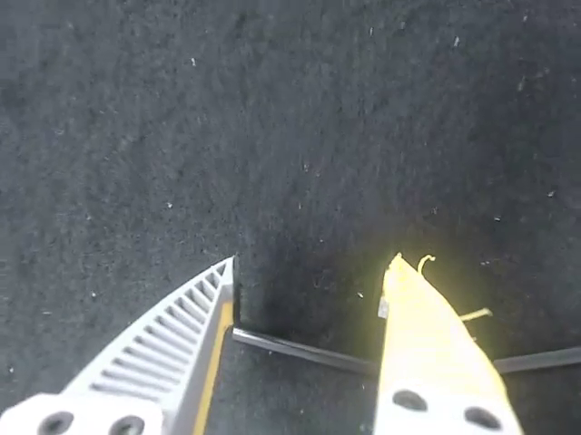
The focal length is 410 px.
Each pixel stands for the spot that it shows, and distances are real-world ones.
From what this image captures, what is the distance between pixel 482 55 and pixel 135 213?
0.434 ft

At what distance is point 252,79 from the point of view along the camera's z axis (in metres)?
0.148

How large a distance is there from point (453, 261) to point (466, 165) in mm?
33

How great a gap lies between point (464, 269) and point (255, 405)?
0.268 ft

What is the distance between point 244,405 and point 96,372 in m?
0.070

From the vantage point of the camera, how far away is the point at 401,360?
8.2cm

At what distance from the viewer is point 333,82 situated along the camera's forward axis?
0.146 metres

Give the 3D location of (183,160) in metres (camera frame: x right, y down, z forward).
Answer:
(-0.034, -0.018, 0.146)

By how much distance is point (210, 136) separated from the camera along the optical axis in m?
0.147

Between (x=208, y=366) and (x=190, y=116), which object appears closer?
(x=208, y=366)

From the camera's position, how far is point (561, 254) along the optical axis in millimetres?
135

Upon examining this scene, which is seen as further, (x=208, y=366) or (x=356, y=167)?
(x=356, y=167)

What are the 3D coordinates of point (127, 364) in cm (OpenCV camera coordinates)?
(-3.0, 3.0, 8.2)

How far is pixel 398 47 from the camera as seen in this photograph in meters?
0.146

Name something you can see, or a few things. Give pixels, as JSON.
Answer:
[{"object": "thin black cable", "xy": [300, 352]}]

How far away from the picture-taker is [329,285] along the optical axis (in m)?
0.138

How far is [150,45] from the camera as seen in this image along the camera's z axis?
0.151 meters
